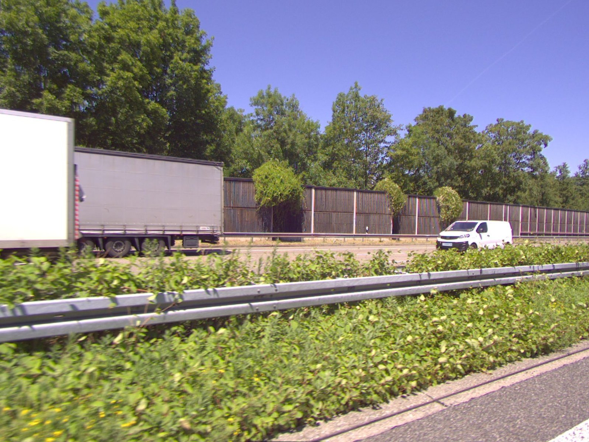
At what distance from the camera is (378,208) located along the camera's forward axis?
105 ft

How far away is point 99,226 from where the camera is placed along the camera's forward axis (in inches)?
277

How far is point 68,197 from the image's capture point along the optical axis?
674cm

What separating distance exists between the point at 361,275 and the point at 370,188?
27322 mm

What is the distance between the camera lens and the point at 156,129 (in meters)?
7.59

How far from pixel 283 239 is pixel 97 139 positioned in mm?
19445

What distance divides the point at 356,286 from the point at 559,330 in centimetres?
264

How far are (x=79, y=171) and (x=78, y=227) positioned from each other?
3.38 feet

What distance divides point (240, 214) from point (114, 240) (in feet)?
31.6

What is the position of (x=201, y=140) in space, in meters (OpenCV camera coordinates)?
(-6.87, -5.73, 26.63)

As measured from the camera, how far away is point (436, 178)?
39.6 metres

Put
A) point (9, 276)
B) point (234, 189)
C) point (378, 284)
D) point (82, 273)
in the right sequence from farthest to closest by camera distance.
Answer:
point (234, 189), point (378, 284), point (82, 273), point (9, 276)

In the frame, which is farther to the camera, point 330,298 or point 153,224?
point 153,224

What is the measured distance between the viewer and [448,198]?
36263 millimetres

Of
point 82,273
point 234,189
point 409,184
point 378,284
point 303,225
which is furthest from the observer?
point 409,184

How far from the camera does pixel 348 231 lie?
93.6 feet

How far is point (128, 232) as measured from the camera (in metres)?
7.31

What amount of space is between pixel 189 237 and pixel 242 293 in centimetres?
436

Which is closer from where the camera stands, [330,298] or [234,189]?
[330,298]

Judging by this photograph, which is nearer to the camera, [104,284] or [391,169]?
[104,284]

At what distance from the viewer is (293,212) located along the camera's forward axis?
92.1ft

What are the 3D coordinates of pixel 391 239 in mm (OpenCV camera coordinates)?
(8065, 1532, 30414)

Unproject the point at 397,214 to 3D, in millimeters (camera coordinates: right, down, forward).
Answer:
(9823, -604, 35008)
